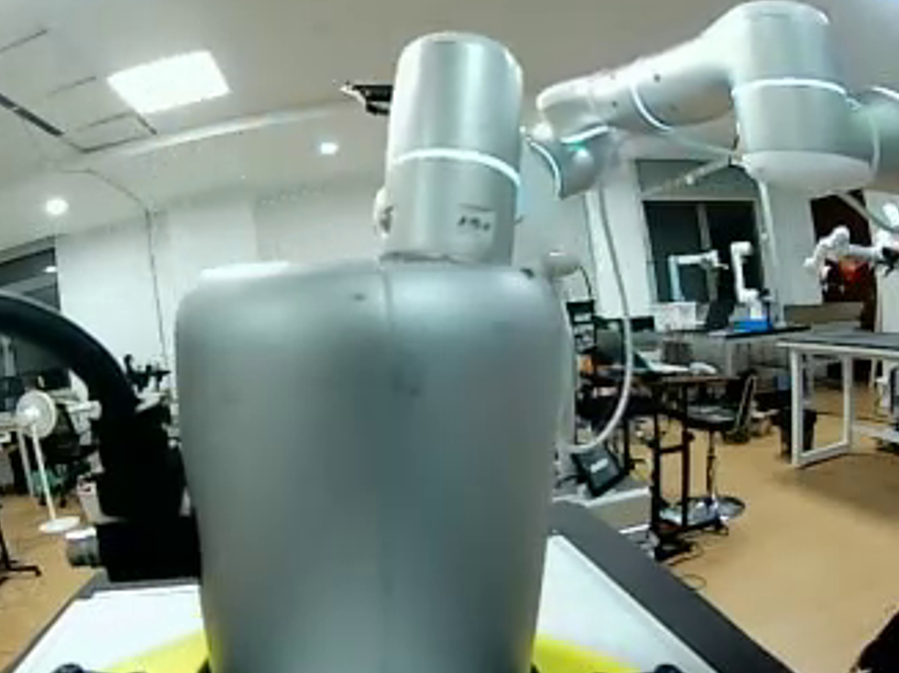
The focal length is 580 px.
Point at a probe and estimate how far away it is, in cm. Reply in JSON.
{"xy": [372, 611], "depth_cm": 7.5}
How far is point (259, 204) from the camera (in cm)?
506.3
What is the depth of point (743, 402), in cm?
228.5
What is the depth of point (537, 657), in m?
0.100
